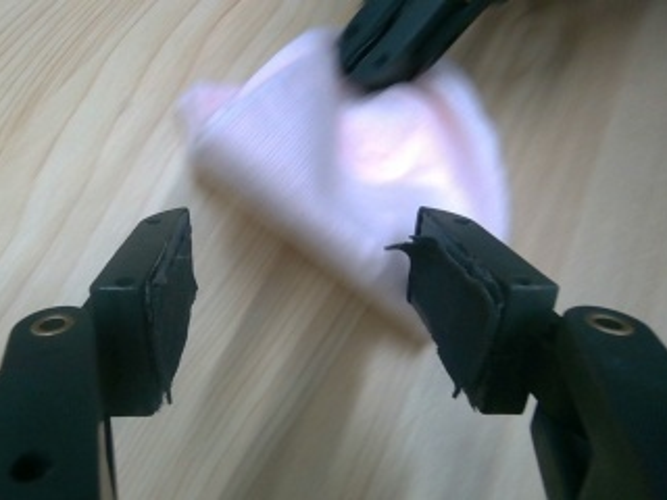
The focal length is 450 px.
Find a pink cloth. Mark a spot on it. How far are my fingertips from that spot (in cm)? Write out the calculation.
Where the fingertips would meet: pixel (311, 258), depth ≈ 11.2 cm
Pink cloth: pixel (334, 157), depth ≈ 12.9 cm
Forward = object depth - fingertip depth = 12.9 - 11.2 = 1.7 cm
Right of the fingertips ≈ 0.8 cm
Down from the fingertips ≈ -2.9 cm
Straight-line distance = sqrt(forward^2 + right^2 + down^2) = sqrt(1.7^2 + 0.8^2 + (-2.9)^2) = 3.5 cm
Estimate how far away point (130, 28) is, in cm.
17.5
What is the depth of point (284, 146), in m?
0.12
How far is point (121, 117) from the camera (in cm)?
15.7
